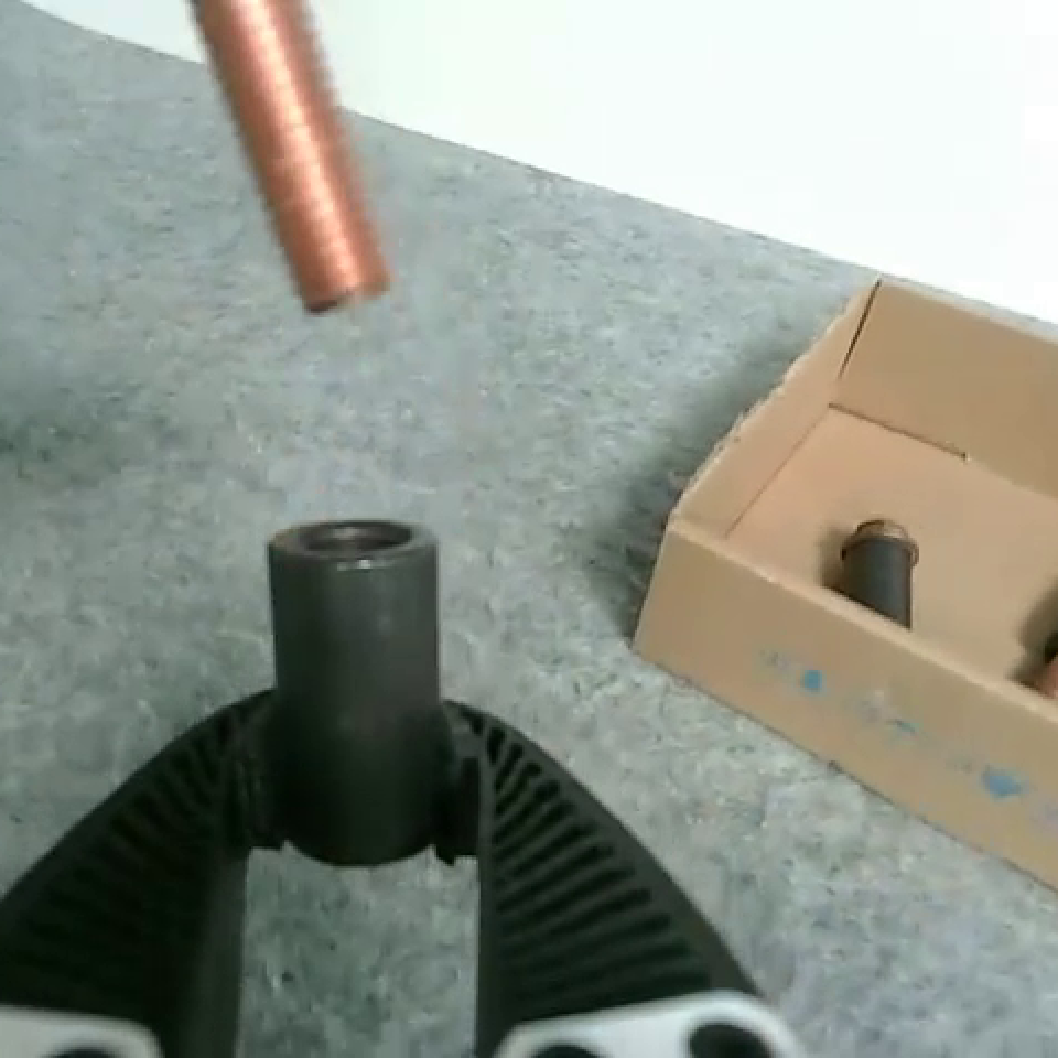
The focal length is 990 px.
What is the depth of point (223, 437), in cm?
33.8
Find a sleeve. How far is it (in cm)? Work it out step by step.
Pixel: (353, 662)
Opposite edges: (356, 520), (360, 864)
Span in pixels = √((360 - 356)² + (864 - 520)²) = 344 px
Real span ≈ 4.0 cm
Distance = focal length · real span / span in pixels = 990 · 4.0 / 344 = 11.5 cm
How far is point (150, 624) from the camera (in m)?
0.28
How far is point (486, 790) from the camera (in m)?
0.11
